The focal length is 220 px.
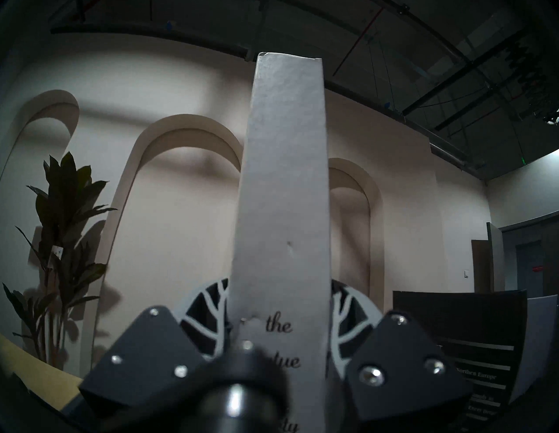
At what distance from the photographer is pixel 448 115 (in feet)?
11.245

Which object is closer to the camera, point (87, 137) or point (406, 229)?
point (87, 137)

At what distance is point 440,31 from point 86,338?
552.3 centimetres

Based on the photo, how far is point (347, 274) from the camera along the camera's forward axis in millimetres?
1838

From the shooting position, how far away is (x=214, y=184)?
65.64 inches

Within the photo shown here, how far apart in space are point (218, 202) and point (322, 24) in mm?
3364

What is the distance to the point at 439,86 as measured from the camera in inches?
65.22

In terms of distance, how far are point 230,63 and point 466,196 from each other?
3572mm

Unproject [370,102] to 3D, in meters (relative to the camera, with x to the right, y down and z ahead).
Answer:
(1.014, -1.262, 2.237)

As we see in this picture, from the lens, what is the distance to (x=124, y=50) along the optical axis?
4.921 ft

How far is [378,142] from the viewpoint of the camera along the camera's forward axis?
2128mm

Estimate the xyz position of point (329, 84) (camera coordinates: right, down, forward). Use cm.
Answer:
(52.3, -138.1, 211.5)

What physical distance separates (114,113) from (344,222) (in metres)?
2.077

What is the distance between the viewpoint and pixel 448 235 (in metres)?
2.454

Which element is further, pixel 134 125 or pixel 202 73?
pixel 202 73

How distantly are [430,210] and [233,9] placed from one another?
3890 mm

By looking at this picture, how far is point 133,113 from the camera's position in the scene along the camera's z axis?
1.407 m

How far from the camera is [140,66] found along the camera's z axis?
1513 millimetres

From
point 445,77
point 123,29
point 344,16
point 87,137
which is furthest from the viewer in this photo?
point 445,77

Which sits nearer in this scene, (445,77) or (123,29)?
(123,29)

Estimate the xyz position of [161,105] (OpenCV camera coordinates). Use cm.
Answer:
(-89.2, -84.1, 149.3)

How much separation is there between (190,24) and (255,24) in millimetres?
1090

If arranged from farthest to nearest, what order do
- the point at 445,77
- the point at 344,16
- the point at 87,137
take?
1. the point at 445,77
2. the point at 344,16
3. the point at 87,137
